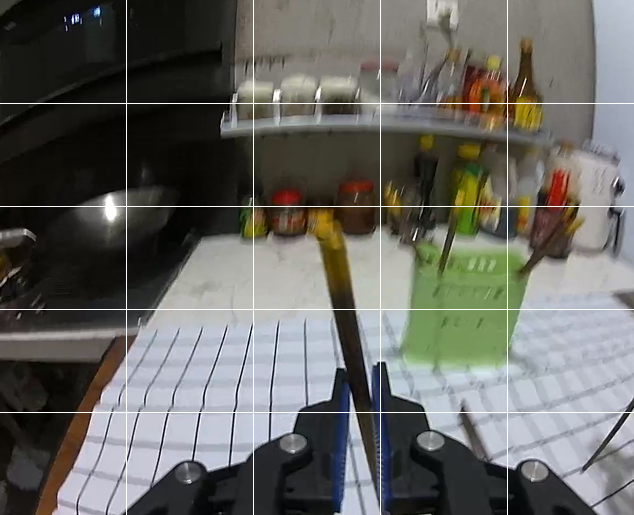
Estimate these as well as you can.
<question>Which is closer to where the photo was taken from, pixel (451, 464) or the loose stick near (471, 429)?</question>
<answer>pixel (451, 464)</answer>
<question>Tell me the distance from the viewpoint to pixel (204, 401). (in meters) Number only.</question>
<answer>0.340</answer>
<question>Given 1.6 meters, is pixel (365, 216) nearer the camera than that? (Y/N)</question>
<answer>Y.</answer>
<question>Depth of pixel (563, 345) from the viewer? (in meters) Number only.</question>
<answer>0.382</answer>
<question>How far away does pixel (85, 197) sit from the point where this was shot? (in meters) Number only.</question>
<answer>0.782</answer>
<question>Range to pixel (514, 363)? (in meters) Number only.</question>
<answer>0.367</answer>
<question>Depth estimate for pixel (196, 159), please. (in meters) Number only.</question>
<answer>0.783</answer>
